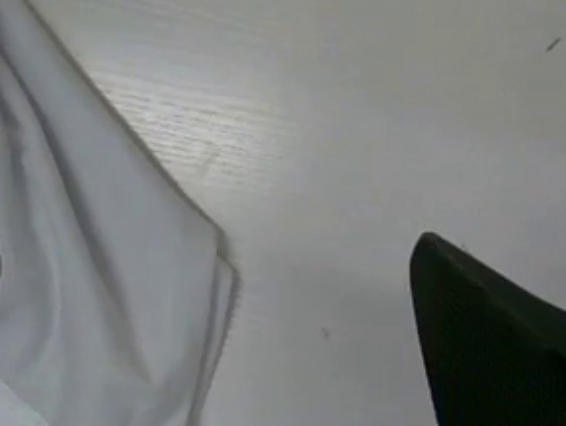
[request] Straight-line distance, pixel (328, 391) to the spot seen at (12, 174)?
[reply] 17.5 cm.
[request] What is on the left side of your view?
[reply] It's a piece of white or light grey fabric with soft folds.
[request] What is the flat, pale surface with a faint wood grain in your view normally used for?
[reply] Putting things on
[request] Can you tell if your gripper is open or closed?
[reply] No, not enough of it is visible
[request] Which is closer to where the photo was taken from, pixel (492, 350) or pixel (328, 391)?
[reply] Pixel (492, 350).
[request] Tell me the distance from the viewpoint to pixel (527, 317).
[reply] 10.4 cm.
[request] Less than 17 cm from the camera: is that where the spot seen at (12, 174) is?
[reply] Nope.
